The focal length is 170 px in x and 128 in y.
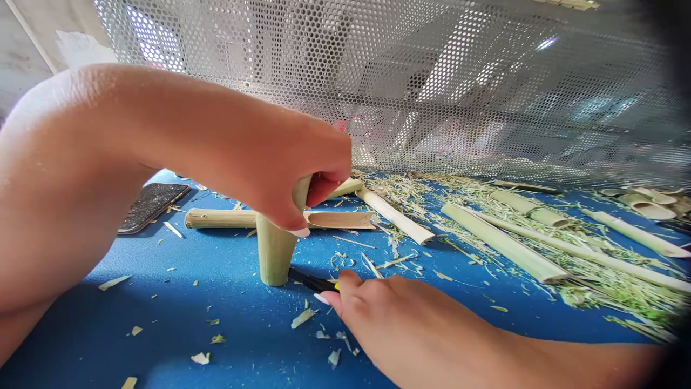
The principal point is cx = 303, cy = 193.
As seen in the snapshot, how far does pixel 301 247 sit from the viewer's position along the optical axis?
0.778ft

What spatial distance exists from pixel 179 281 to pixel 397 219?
0.320 m

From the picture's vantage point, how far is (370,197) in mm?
356

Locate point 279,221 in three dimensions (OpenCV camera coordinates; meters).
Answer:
(-0.013, 0.020, 0.093)

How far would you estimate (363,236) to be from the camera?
272mm

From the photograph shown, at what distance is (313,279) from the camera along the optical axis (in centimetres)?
16.2

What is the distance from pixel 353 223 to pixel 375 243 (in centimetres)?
5.1

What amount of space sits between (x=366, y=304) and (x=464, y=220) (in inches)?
13.87

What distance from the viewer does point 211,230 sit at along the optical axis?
25.0 cm

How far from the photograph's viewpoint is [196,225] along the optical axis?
0.232 m

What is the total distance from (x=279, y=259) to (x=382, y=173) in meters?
0.549

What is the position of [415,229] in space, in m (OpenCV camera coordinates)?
(0.175, 0.073, 0.268)

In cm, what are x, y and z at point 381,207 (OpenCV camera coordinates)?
(15.0, 3.6, 33.1)

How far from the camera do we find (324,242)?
252 millimetres

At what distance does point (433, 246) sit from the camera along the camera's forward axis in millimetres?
272

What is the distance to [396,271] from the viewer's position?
0.711ft
